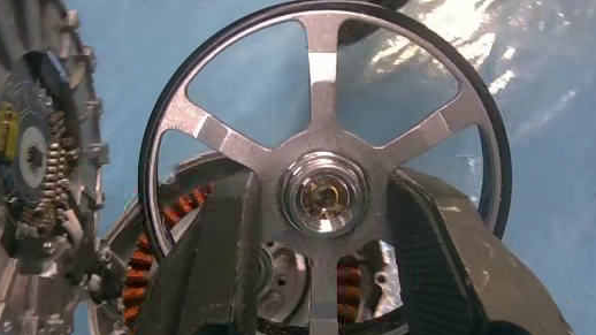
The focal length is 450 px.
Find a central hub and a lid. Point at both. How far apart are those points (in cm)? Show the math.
Central hub: pixel (323, 192), depth ≈ 9.5 cm
Lid: pixel (16, 198), depth ≈ 10.4 cm
Gap in the image plane ≈ 7.0 cm
Depth gap = 10.4 - 9.5 = 0.9 cm
Distance = √(gap in the image plane² + depth gap²) = √(7.0² + 0.9²) = 7.1 cm
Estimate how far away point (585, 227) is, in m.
0.17
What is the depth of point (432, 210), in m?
0.08
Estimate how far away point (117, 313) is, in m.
0.14
